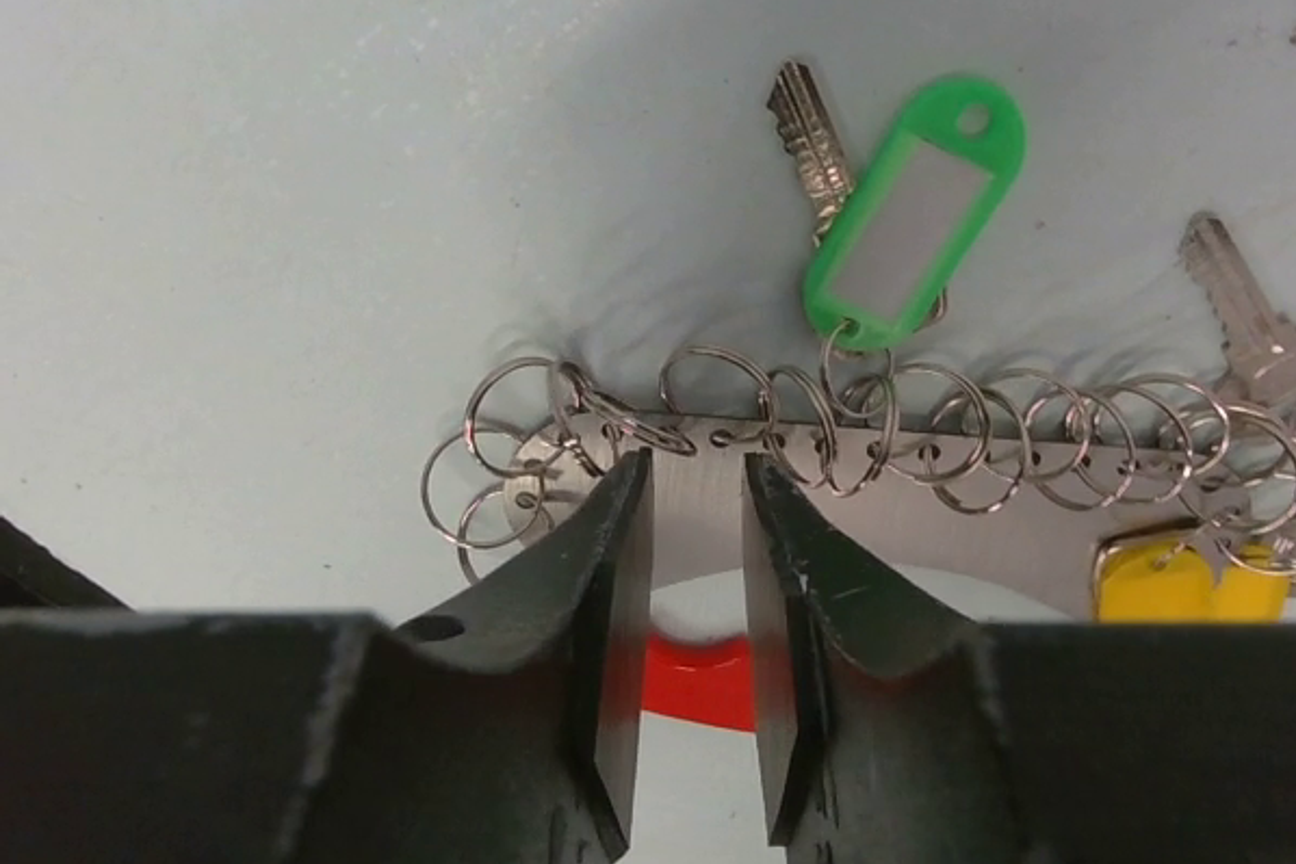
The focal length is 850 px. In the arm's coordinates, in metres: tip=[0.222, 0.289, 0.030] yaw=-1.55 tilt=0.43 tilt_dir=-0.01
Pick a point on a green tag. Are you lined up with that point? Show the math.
Green tag: at (945, 167)
Going straight down, the gripper lands at: (696, 425)
Error right in the image ≈ 0.041 m
Error up in the image ≈ 0.049 m
Image right, in the arm's axes = (cos(yaw), sin(yaw)) = (cos(-1.55), sin(-1.55)) = (0.021, -1.000)
Image up, in the arm's axes = (-sin(yaw), cos(yaw)) = (1.000, 0.021)
Move = error right · image right + error up · image up = 0.041 · (0.021, -1.000) + 0.049 · (1.000, 0.021) = (0.050, -0.040) m
Goal = tip + move = (0.222, 0.289) + (0.050, -0.040) = (0.272, 0.249) m
Length of the move = √(0.050² + (-0.040)²) = 0.064 m
Lined up (within 0.02 m)? 0.064 ≥ 0.02, so no
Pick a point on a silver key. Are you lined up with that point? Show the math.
Silver key: at (1292, 369)
Going straight down, the gripper lands at: (696, 425)
Error right in the image ≈ 0.113 m
Error up in the image ≈ 0.009 m
Image right, in the arm's axes = (cos(yaw), sin(yaw)) = (cos(-1.55), sin(-1.55)) = (0.021, -1.000)
Image up, in the arm's axes = (-sin(yaw), cos(yaw)) = (1.000, 0.021)
Move = error right · image right + error up · image up = 0.113 · (0.021, -1.000) + 0.009 · (1.000, 0.021) = (0.011, -0.113) m
Goal = tip + move = (0.222, 0.289) + (0.011, -0.113) = (0.233, 0.176) m
Length of the move = √(0.011² + (-0.113)²) = 0.114 m
Lined up (within 0.02 m)? 0.114 ≥ 0.02, so no
